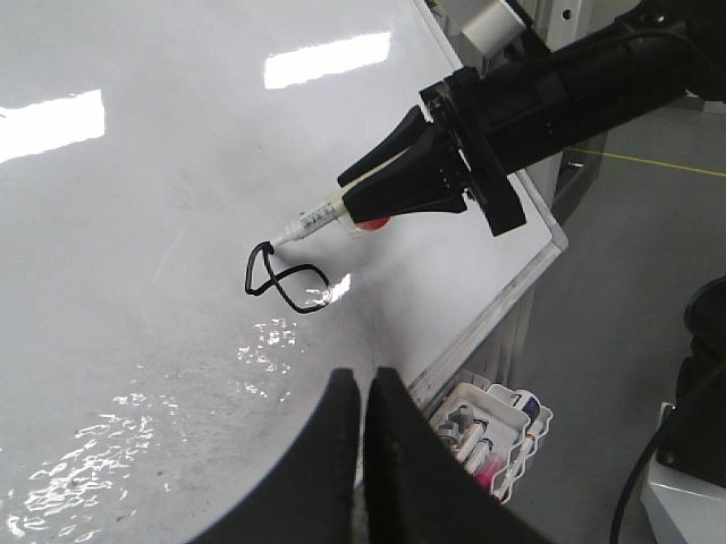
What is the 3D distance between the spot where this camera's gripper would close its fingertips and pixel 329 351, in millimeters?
265

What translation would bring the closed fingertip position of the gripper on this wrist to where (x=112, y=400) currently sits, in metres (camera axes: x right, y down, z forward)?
(-0.123, 0.042, 0.162)

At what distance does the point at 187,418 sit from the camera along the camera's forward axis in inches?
11.75

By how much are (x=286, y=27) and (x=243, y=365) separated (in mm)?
292

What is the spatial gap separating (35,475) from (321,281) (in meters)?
0.202

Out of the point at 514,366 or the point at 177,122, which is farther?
the point at 514,366

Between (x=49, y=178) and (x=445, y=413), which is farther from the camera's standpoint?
(x=445, y=413)

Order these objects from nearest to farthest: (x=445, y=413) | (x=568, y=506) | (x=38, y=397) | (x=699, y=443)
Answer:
(x=38, y=397)
(x=699, y=443)
(x=445, y=413)
(x=568, y=506)

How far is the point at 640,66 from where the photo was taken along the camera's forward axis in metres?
0.301

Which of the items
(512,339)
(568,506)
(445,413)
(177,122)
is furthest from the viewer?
(568,506)

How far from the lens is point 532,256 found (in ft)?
1.985

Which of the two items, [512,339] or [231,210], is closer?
[231,210]

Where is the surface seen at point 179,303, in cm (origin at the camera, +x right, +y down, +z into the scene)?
(-10.5, 3.1, 32.0)

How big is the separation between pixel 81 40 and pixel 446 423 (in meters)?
0.467

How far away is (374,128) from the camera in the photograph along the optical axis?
1.652 feet

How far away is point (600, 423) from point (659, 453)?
1.275 m

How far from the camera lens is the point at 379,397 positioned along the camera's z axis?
9.7cm

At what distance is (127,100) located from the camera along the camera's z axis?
0.345 m

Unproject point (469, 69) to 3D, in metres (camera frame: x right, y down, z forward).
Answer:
(0.061, -0.105, 0.327)

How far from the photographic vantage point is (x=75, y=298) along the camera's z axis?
0.283 meters

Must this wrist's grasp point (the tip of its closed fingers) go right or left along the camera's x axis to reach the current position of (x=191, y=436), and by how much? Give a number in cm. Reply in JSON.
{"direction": "left", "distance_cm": 9.0}

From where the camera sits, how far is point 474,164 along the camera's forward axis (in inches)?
12.14

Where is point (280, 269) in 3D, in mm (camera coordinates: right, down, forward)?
(-56, 13, 376)

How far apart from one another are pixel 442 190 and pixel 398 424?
0.846 ft

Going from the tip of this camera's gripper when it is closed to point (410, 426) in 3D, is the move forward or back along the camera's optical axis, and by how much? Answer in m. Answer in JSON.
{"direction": "back", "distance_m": 0.029}

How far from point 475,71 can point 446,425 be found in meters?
0.384

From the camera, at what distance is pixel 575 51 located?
310 millimetres
